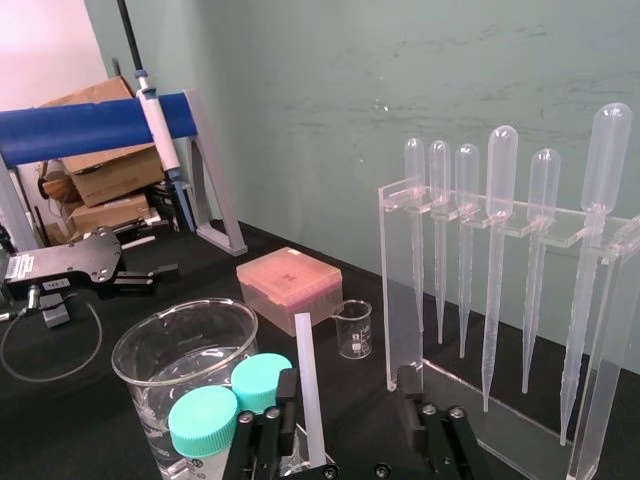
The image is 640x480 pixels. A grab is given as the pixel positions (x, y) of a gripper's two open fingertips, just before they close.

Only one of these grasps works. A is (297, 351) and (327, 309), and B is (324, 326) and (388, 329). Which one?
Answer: B

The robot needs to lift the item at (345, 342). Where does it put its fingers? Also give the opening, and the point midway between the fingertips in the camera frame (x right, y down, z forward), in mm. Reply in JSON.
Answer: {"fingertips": [[324, 335], [383, 330]], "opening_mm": 60, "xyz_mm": [31, 90, 406]}

